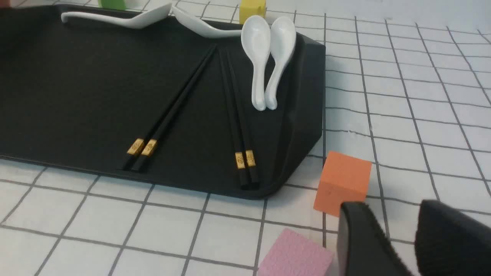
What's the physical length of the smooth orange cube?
The overall length of the smooth orange cube works out to 1.9 in.
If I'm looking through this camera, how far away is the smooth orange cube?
Looking through the camera, the smooth orange cube is about 10.4 in away.
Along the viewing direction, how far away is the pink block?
From the look of it, the pink block is 8.7 in from the camera.
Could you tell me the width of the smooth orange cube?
In reality, the smooth orange cube is 1.4 in wide.
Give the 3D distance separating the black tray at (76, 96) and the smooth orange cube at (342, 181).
Straight-line distance, the black tray to the smooth orange cube: 11.3 in.
